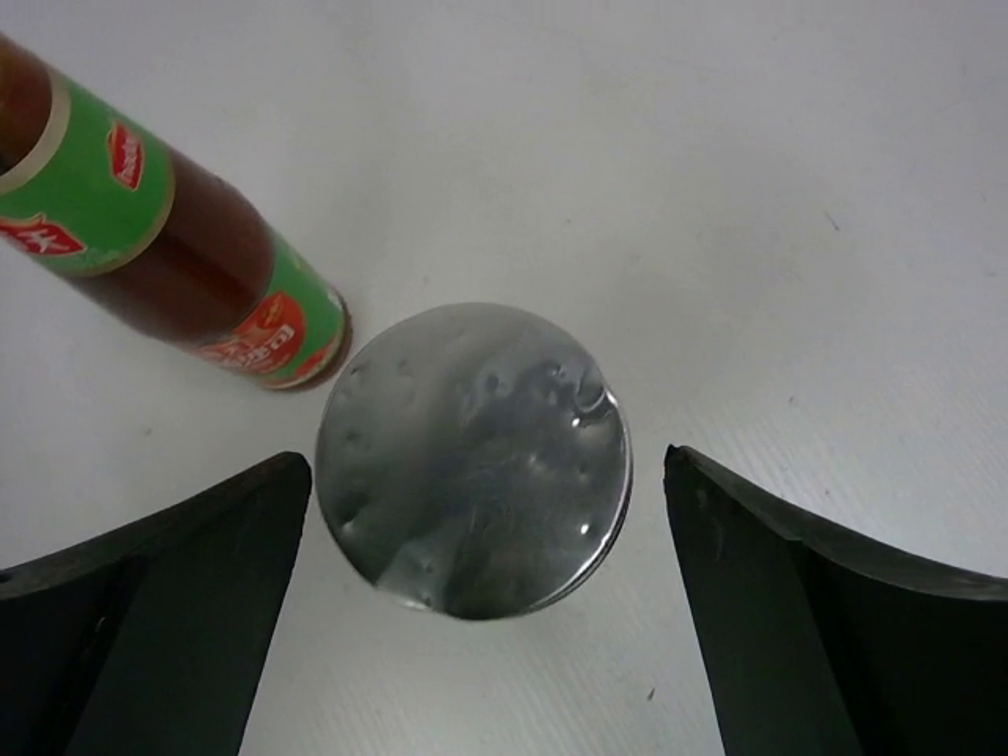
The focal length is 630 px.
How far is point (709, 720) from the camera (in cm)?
23.1
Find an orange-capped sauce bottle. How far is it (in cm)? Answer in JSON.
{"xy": [150, 237], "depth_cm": 14.8}
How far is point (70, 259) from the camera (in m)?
0.141
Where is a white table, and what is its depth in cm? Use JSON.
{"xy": [788, 174], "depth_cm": 27.4}
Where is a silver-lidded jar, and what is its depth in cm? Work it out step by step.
Position in the image: (470, 429)
Edge pixels: (315, 461), (632, 461)
Size in pixels = 632 − 315 = 317 px
Physical size ≈ 5.7 cm
Depth = focal length × physical size ÷ size in pixels = 630 × 5.7 ÷ 317 = 11.3 cm
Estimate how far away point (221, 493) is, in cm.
11.2
